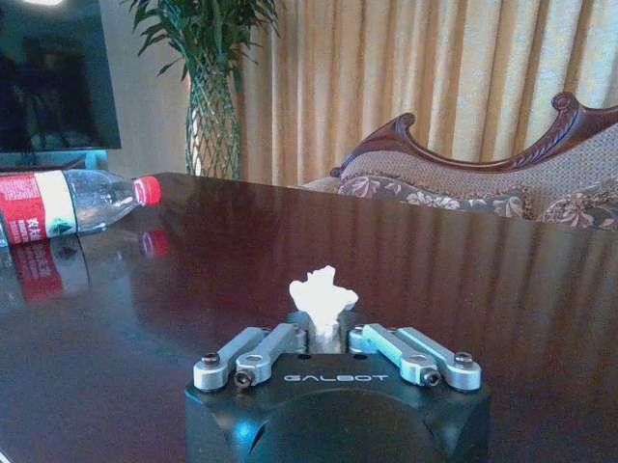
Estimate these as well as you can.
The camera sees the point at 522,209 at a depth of 1.298 meters.
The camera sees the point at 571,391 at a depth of 0.177 meters.
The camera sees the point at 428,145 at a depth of 2.084 meters.
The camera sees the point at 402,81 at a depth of 2.070 meters.
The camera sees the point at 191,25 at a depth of 1.759 meters.
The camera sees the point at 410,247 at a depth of 0.349 meters.
